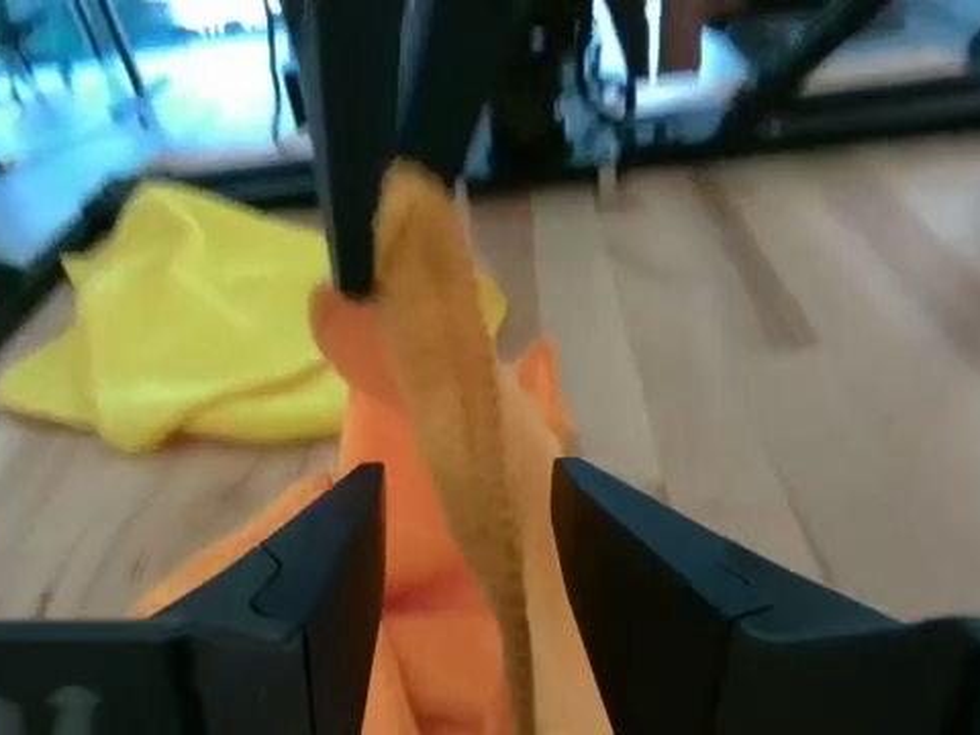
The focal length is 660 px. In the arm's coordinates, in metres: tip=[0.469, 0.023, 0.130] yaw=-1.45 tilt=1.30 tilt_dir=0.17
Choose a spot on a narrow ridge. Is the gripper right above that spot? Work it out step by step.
Narrow ridge: at (458, 409)
Going straight down, the gripper lands at: (465, 489)
Gap right in the image ≈ 0.002 m
Gap up in the image ≈ -0.003 m
Image right, in the arm's axes = (cos(yaw), sin(yaw)) = (cos(-1.45), sin(-1.45)) = (0.121, -0.993)
Image up, in the arm's axes = (-sin(yaw), cos(yaw)) = (0.993, 0.121)
Move = gap right · image right + gap up · image up = 0.002 · (0.121, -0.993) + (-0.003) · (0.993, 0.121) = (-0.003, -0.002) m
Target = tip + move = (0.469, 0.023) + (-0.003, -0.002) = (0.466, 0.021) m
Distance to move = √((-0.003)² + (-0.002)²) = 0.004 m
Lined up (within 0.02 m)? 0.004 < 0.02, so yes
